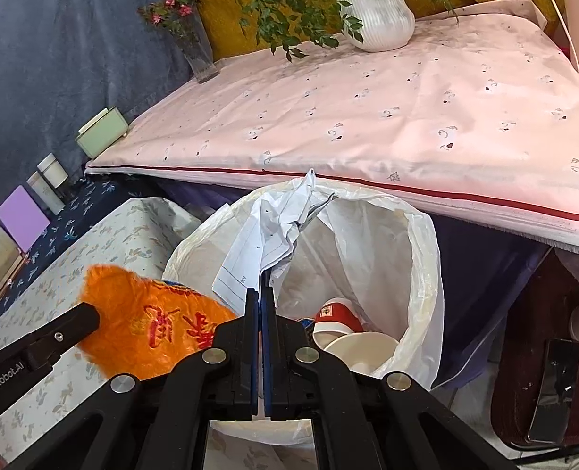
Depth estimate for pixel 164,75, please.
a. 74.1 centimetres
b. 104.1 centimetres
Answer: b
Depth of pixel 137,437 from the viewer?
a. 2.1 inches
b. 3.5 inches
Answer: a
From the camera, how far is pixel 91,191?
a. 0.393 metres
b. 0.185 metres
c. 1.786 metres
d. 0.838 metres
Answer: d
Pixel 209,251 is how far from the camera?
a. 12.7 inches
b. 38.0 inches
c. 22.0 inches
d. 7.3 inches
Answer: a
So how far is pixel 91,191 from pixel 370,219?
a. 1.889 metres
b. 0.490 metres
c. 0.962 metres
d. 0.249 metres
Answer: c
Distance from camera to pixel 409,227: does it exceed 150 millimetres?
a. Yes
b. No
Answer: a
